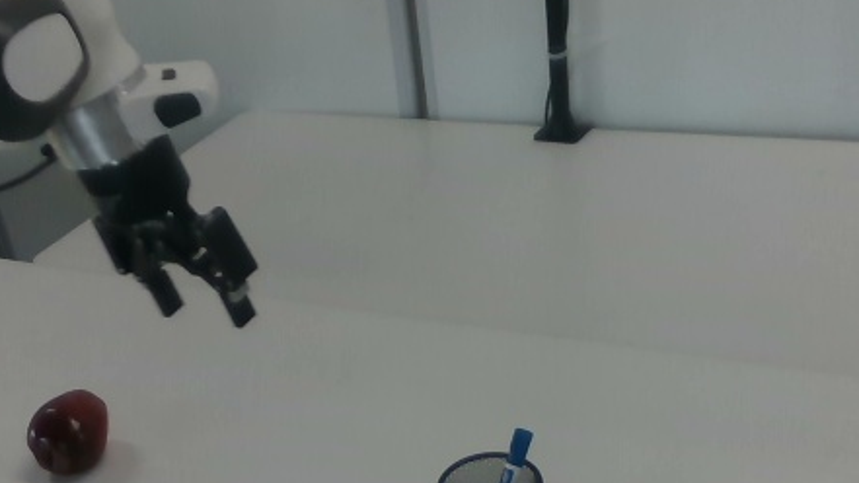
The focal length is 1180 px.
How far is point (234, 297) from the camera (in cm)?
93.9
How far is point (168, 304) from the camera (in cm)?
101.5
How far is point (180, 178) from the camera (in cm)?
91.0
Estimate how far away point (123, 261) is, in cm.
99.5
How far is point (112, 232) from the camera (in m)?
0.975
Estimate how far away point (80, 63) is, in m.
0.794
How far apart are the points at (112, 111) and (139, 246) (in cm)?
13.1
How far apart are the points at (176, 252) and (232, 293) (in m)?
0.054
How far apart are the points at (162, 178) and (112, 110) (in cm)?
6.8
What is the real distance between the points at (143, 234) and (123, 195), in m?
0.061
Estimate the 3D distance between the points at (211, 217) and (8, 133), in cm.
17.7
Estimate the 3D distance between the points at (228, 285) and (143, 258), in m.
0.088
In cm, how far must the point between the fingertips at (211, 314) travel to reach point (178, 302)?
4.5
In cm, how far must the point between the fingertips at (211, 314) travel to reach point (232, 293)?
6.5
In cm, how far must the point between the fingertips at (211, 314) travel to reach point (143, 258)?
7.5
